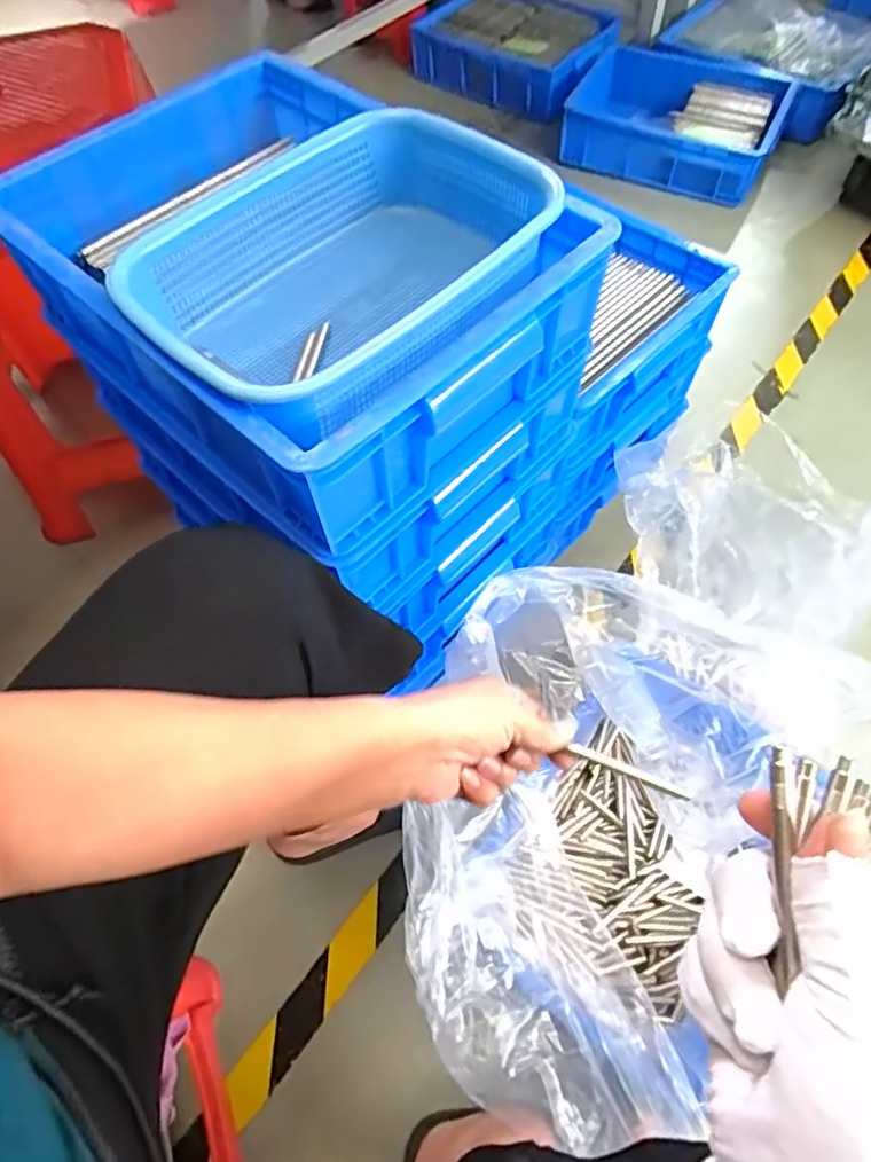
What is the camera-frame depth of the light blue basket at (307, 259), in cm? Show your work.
Edges: (189, 371), (492, 139)
True span across the line of sight ≈ 27.4 cm
Span in pixels = √((492 − 189)² + (371 − 139)²) = 382 px
Focal length ≈ 660 px
Depth = focal length × true span ÷ span in pixels = 660 × 27.4 ÷ 382 = 47.3 cm
